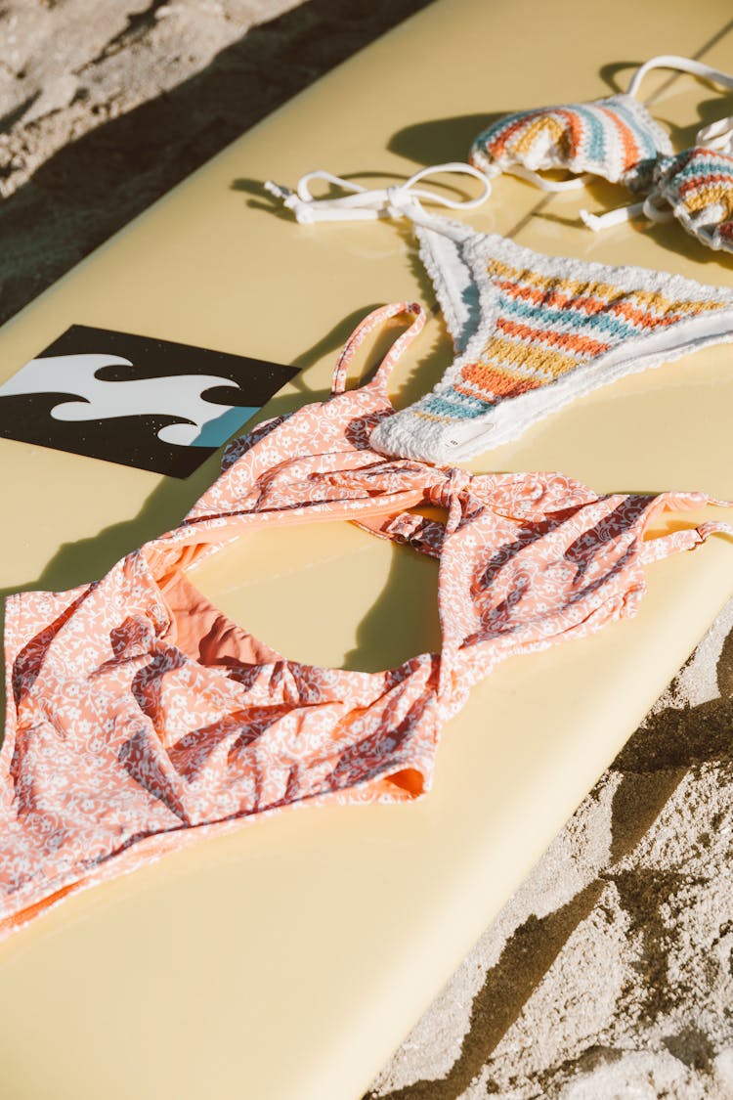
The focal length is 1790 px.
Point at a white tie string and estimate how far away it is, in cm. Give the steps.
Position in the image: (374, 196)
Opposite edges: (272, 194), (489, 187)
Size in pixels = √((489 - 272)² + (194 - 187)²) = 217 px
Actual size ≈ 14.7 cm
Distance from the camera = focal length · actual size / size in pixels = 1790 · 14.7 / 217 = 121.3 cm
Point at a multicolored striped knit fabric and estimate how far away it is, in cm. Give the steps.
Position in the image: (577, 141)
Opposite edges: (471, 146), (668, 139)
Size in pixels = √((668 - 471)² + (146 - 139)²) = 197 px
Actual size ≈ 13.2 cm
Distance from the camera = focal length · actual size / size in pixels = 1790 · 13.2 / 197 = 119.9 cm
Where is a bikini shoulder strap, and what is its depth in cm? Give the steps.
Position in the image: (392, 351)
Opposite edges: (332, 393), (416, 302)
Size in pixels = √((416 - 332)² + (393 - 302)²) = 124 px
Actual size ≈ 7.6 cm
Distance from the camera = focal length · actual size / size in pixels = 1790 · 7.6 / 124 = 109.7 cm
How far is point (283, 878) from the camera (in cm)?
85.4
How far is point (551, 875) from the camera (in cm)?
100.1
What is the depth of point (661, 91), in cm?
131.1
